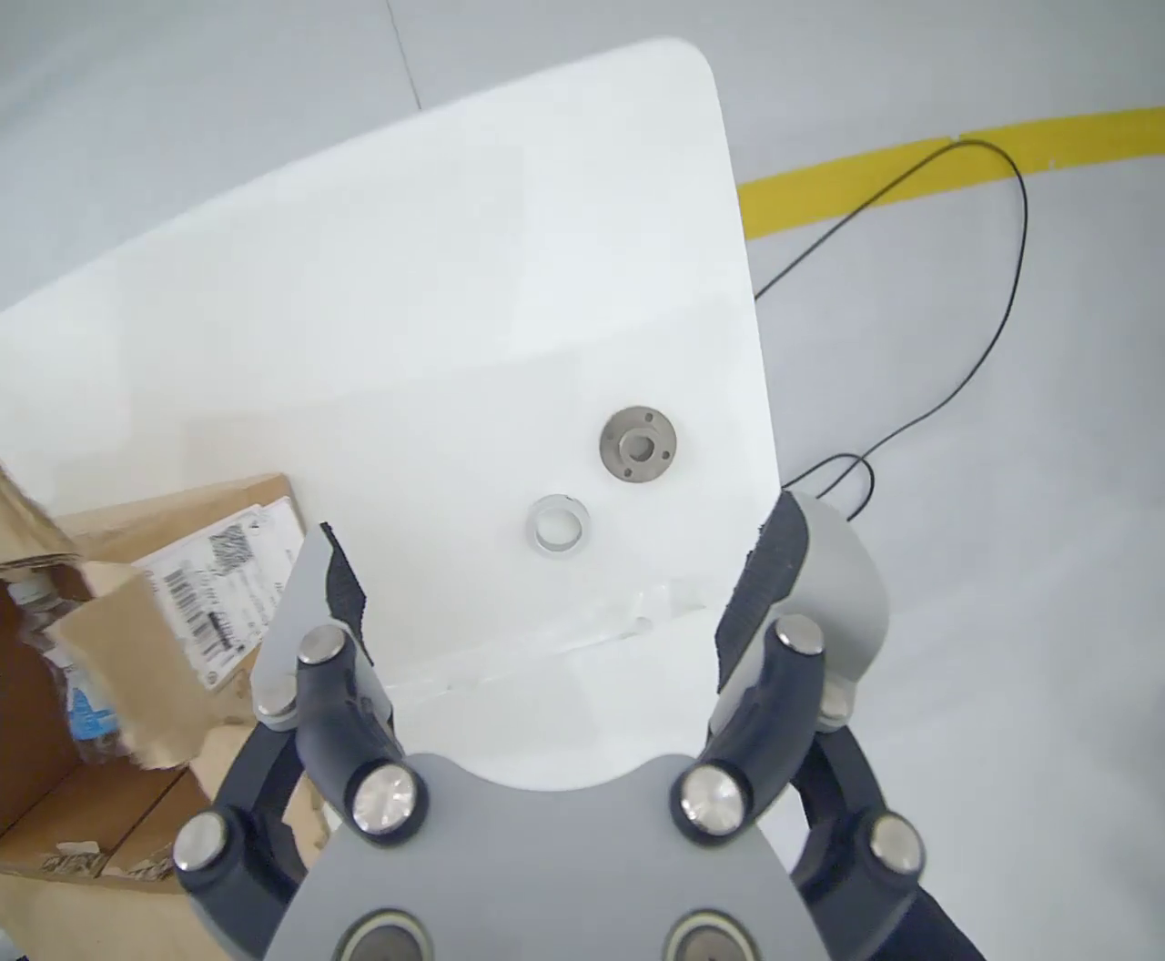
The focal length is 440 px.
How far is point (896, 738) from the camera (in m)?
1.057
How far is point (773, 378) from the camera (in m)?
0.903
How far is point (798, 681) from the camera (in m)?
0.067
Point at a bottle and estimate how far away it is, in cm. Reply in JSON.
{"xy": [95, 729], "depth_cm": 34.6}
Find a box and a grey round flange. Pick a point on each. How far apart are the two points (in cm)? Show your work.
Box: pixel (131, 805), depth ≈ 32.5 cm
Grey round flange: pixel (637, 441), depth ≈ 31.1 cm
Difference in the image plane ≈ 49.1 cm
Depth difference = 32.5 - 31.1 = 1.4 cm
Straight-line distance = √(difference in the image plane² + depth difference²) = √(49.1² + 1.4²) = 49.1 cm
